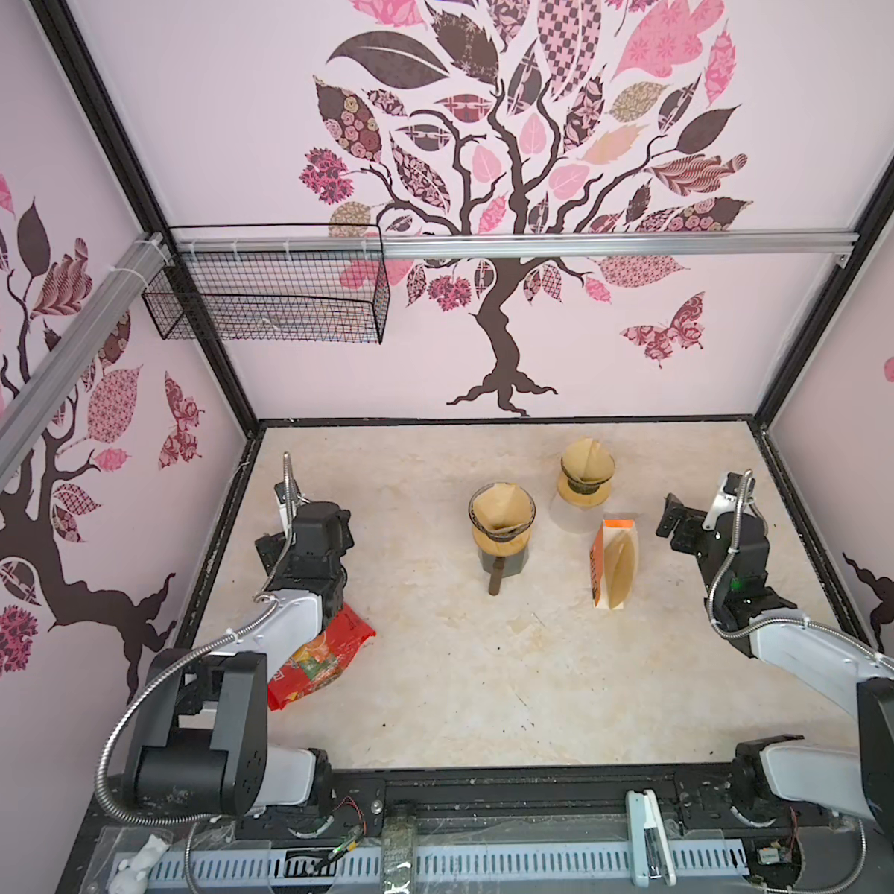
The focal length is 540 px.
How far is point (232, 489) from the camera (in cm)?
117.1
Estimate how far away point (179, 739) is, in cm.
44.5
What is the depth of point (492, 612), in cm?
94.3
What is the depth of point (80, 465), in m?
0.752
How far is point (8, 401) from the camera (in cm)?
63.3
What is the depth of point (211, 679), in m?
0.477
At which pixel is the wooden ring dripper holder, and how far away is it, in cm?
(502, 549), 89.5 cm
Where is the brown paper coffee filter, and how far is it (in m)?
(501, 505), 0.907 m
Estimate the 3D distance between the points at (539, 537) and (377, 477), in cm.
36.3
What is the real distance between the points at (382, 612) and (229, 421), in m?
0.584
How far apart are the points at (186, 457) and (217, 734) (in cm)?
72.1
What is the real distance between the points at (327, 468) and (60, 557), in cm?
50.5
